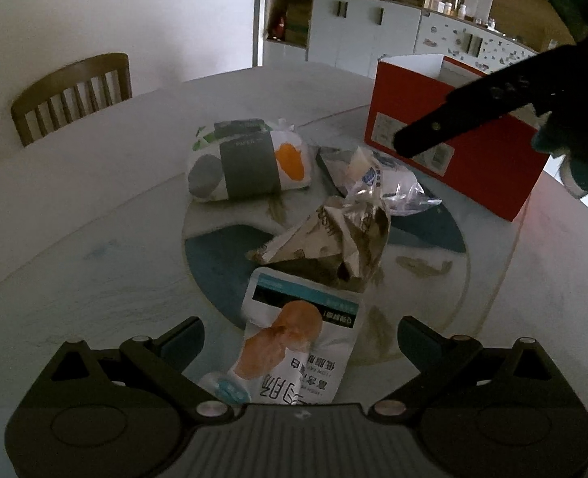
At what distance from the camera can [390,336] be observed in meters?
0.178

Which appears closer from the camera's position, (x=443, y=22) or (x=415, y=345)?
(x=415, y=345)

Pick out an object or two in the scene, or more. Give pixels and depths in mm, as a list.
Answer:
- crumpled foil wrapper (337, 240): 178 mm
- flat white snack packet (301, 342): 156 mm
- table (82, 236): 210 mm
- soft tissue pack (248, 163): 234 mm
- red box (454, 155): 282 mm

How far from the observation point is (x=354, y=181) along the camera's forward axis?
0.771ft

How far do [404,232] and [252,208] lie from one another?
0.428 ft

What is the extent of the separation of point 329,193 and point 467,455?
24.9cm

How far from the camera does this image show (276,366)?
0.481ft

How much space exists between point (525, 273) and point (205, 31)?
1.305 m

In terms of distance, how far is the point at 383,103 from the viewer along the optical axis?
0.999 feet

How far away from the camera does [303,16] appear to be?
7.445ft

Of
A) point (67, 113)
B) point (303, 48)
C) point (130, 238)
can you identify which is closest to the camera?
point (130, 238)

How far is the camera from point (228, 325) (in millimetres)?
176

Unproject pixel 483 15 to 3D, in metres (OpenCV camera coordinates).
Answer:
(1.316, -1.597, 1.356)

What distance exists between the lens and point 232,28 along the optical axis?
1060 mm

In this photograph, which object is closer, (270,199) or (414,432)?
(414,432)

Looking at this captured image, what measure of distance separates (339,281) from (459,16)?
2347 mm

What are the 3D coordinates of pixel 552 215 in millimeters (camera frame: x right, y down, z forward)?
(356, -35, 302)

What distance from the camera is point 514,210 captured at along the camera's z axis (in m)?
0.262
